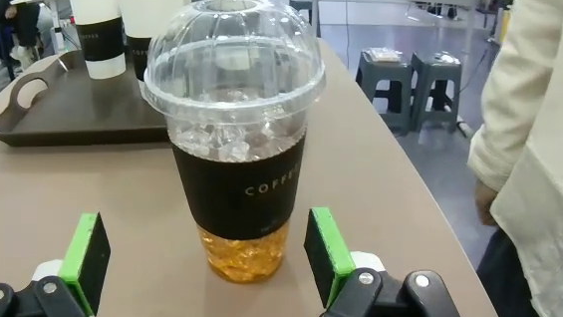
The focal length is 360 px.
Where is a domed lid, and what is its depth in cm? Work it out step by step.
Position in the image: (234, 60)
Opposite edges: (148, 60), (321, 60)
Apparent size = 321 − 148 = 173 px
Physical size ≈ 8.1 cm
Distance = focal length × physical size ÷ apparent size = 360 × 8.1 ÷ 173 = 16.9 cm
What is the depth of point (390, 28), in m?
3.763
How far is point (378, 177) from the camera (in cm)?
32.0
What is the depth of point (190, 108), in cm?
14.9
